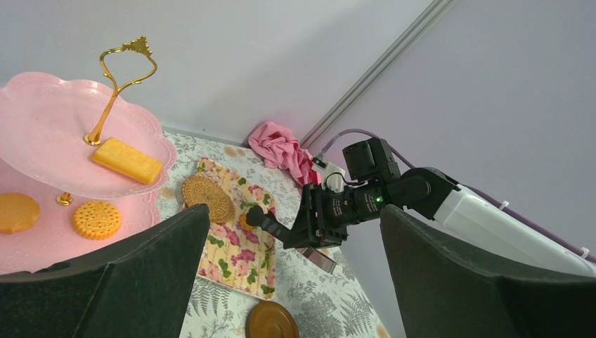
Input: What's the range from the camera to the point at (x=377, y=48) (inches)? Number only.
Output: 33.4
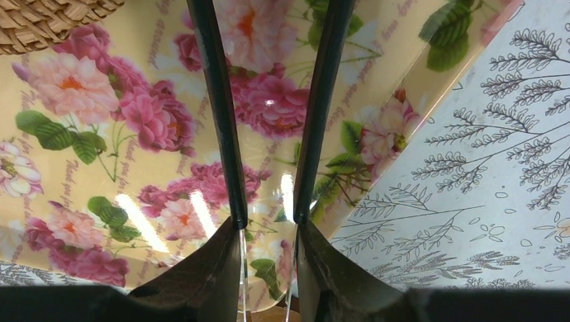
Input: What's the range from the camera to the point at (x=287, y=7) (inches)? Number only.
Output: 4.8
